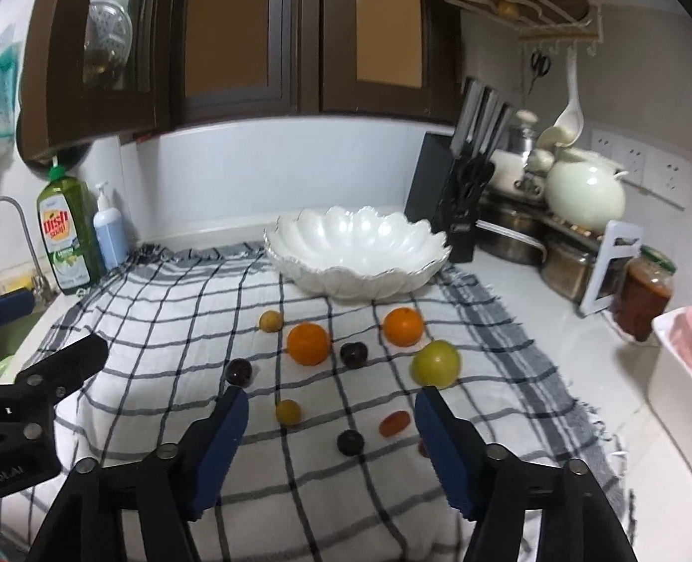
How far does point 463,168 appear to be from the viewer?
0.44m

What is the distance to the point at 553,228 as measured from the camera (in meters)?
0.46

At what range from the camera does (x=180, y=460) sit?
0.06 m

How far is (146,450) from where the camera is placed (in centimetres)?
19.7

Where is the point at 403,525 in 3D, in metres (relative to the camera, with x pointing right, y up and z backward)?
(0.043, -0.168, -0.161)

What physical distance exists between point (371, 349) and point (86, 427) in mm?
321

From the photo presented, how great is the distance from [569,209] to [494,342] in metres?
0.27

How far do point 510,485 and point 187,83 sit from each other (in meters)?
0.82

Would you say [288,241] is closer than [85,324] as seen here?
No

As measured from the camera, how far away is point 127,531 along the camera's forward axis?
4.90 inches

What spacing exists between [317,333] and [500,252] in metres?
0.46

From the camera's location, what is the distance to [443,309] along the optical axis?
411mm

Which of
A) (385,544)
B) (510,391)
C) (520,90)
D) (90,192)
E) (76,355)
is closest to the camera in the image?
(76,355)

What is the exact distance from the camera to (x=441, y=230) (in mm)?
519

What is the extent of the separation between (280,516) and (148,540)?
0.563 feet

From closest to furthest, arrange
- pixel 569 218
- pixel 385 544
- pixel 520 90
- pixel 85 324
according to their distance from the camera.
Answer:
pixel 385 544 < pixel 85 324 < pixel 569 218 < pixel 520 90

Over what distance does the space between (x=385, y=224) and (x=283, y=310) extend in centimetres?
27.7

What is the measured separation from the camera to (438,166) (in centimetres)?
48.4

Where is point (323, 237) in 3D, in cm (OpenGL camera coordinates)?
(-4.2, 8.0, -56.7)

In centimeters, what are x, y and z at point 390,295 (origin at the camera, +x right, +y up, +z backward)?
(6.3, -2.1, -43.7)

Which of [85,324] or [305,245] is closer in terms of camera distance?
[85,324]

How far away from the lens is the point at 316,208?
24.88 inches

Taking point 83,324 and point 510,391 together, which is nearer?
point 510,391
